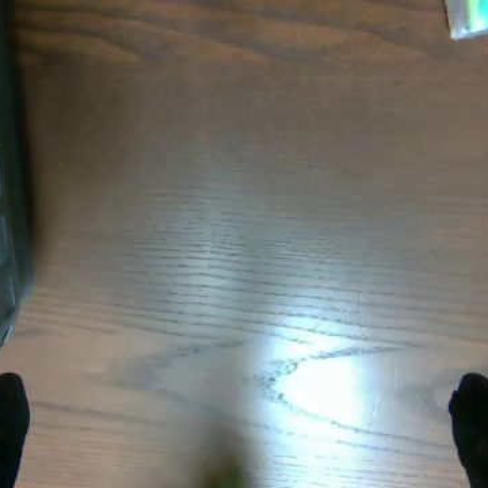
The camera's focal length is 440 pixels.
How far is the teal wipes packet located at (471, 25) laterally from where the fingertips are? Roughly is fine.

Right 11 centimeters

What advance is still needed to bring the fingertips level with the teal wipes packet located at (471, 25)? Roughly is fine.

Roughly 16 centimeters

